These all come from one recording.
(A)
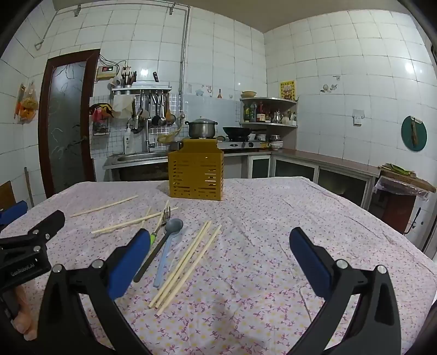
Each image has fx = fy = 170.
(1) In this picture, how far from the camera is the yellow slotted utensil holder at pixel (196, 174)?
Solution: 1.5 feet
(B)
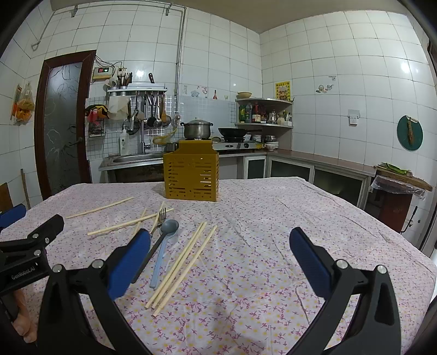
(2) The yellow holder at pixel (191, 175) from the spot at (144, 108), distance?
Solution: 4.2 feet
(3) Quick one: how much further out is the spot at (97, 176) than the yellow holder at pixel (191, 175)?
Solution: 2.8 feet
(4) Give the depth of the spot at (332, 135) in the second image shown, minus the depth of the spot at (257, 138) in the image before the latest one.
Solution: -1.9 feet
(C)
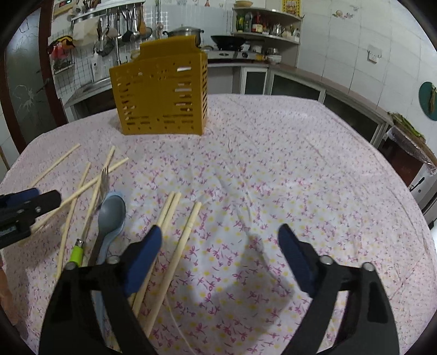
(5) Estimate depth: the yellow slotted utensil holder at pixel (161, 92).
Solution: 0.7 feet
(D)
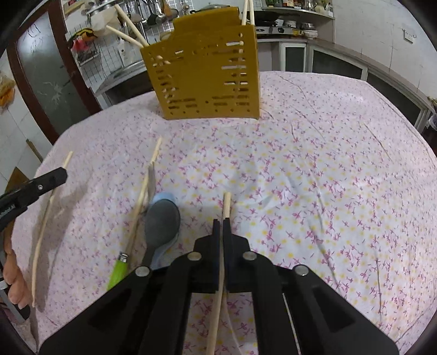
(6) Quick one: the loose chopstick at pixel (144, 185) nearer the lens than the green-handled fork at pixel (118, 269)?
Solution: No
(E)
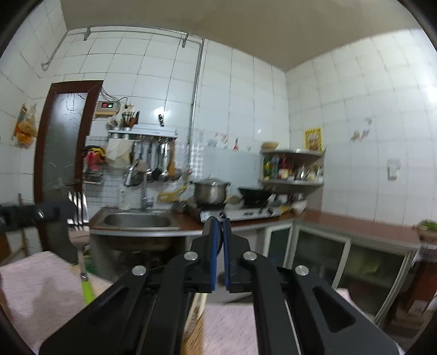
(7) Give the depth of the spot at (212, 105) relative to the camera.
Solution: 5.1 feet
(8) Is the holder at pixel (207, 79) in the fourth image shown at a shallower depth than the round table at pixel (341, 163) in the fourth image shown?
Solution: No
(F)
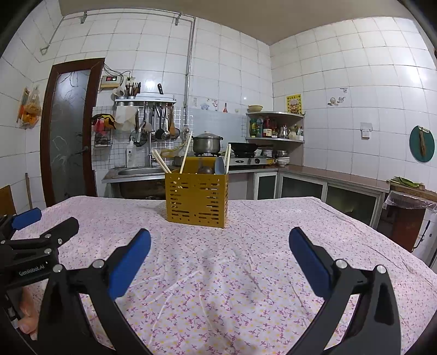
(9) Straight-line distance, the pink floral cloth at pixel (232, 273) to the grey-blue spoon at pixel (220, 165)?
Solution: 0.9 feet
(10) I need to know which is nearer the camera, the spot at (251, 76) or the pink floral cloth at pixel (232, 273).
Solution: The pink floral cloth at pixel (232, 273)
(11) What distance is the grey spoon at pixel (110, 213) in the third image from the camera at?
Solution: 0.5 feet
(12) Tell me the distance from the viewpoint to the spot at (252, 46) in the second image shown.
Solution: 6.4 feet
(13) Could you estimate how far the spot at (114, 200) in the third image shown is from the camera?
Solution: 0.5 feet
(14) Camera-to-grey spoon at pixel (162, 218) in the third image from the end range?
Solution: 0.4 feet
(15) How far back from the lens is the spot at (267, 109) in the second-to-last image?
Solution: 6.2 feet
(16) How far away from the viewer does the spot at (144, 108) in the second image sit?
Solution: 4.5 feet
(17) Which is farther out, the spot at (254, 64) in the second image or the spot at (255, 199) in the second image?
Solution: The spot at (254, 64) in the second image
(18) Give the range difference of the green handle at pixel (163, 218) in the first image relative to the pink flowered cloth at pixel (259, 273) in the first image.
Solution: 0.5 feet
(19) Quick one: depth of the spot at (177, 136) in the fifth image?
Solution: 4.3 feet
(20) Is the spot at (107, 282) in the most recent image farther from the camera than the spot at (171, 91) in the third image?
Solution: No
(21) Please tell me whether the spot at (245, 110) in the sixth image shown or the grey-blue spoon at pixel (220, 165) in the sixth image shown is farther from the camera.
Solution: The spot at (245, 110) in the sixth image shown
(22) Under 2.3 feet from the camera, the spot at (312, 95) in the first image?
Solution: No
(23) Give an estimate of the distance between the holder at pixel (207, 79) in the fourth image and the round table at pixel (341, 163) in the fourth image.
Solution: 0.6 feet
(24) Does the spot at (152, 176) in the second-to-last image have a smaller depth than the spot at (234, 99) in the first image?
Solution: Yes
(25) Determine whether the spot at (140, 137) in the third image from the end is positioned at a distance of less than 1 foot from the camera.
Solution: Yes
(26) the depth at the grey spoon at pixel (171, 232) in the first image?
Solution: 1.0 feet
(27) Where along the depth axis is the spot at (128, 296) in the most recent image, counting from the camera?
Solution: 0.5 feet
